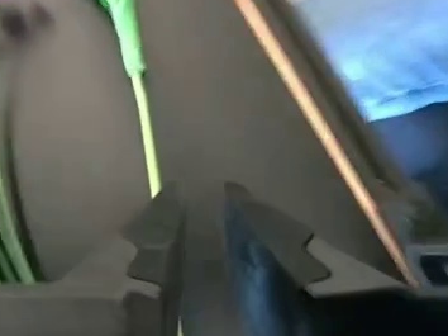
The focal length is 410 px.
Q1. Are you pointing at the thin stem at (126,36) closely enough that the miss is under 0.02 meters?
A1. no

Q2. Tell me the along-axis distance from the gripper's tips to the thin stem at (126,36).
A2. 8.7 centimeters

